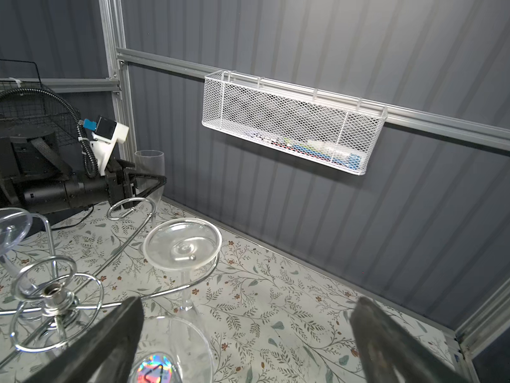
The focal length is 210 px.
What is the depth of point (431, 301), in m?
0.578
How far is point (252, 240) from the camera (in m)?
0.734
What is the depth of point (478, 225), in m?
0.471
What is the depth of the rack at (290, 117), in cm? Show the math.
Physical size: about 38.4 cm
Opposite edges: (204, 88), (375, 142)
Size in pixels = sqrt((375 - 204)^2 + (142 - 88)^2) = 179 px
Depth = focal length * physical size / size in pixels = 210 * 38.4 / 179 = 45.1 cm
